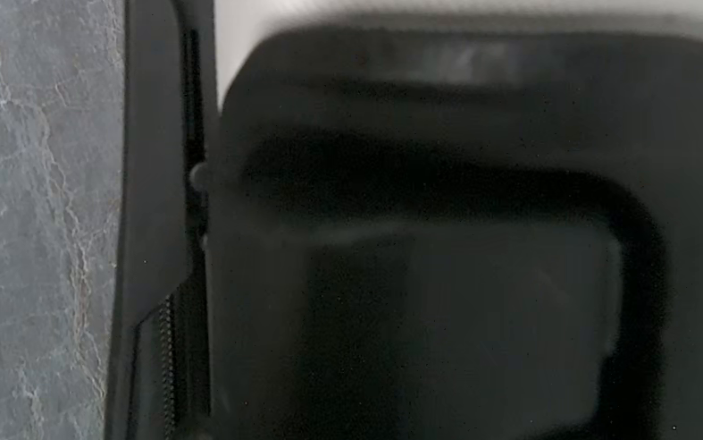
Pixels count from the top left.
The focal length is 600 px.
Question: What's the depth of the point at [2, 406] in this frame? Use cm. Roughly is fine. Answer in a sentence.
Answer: The distance between the camera and the point at [2, 406] comes out to 28 centimetres.

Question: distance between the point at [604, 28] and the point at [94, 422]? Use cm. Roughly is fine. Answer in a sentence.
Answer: The Euclidean distance from the point at [604, 28] to the point at [94, 422] measures 30 centimetres.

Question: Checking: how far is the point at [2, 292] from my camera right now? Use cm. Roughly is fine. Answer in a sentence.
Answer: Measured from the camera, the point at [2, 292] is 27 centimetres away.

